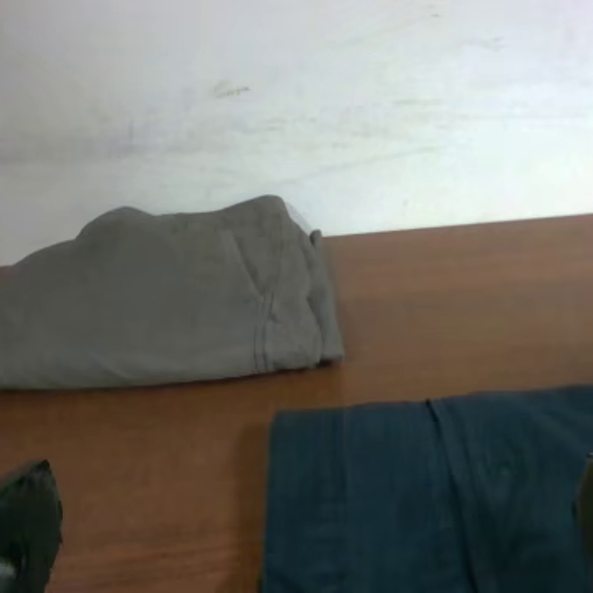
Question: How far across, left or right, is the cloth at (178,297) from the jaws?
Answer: left by 12.2 centimeters

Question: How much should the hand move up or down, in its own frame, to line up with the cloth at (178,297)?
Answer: down by 13.0 centimeters

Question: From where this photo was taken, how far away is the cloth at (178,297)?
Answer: roughly 46.1 centimeters

